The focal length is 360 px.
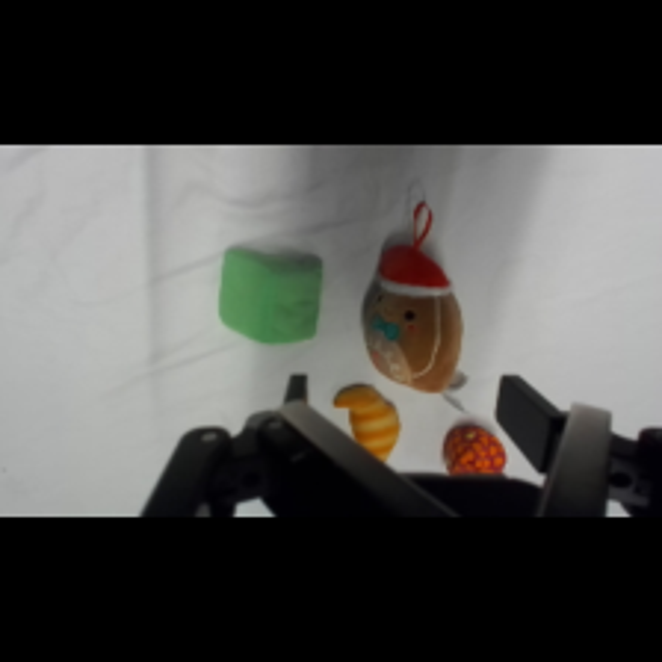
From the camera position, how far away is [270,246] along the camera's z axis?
366 millimetres

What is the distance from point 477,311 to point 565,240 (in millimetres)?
115

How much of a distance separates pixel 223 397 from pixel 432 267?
0.275 m

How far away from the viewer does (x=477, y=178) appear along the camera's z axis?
355mm

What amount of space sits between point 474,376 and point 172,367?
0.352 m

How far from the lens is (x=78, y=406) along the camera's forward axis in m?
0.414

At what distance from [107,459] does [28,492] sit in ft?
0.372

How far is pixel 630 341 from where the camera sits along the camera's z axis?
0.424m

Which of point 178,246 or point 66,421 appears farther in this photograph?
point 66,421

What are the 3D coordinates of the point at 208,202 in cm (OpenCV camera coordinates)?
(-12.1, -13.0, 34.8)

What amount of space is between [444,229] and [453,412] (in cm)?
22.1

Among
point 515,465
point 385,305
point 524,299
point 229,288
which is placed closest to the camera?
point 385,305

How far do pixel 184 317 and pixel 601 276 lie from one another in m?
0.459

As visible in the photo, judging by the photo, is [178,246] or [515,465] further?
[515,465]

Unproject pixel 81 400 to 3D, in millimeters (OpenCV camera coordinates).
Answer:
(-289, 75, 412)

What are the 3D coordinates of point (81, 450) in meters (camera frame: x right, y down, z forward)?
(-0.304, 0.140, 0.433)

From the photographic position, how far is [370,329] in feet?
1.138

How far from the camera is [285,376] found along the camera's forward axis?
16.39 inches

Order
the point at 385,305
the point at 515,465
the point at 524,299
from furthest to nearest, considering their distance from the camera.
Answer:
the point at 515,465 > the point at 524,299 > the point at 385,305

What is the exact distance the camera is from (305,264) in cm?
36.2

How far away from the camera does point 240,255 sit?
354mm

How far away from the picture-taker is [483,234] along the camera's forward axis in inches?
14.69
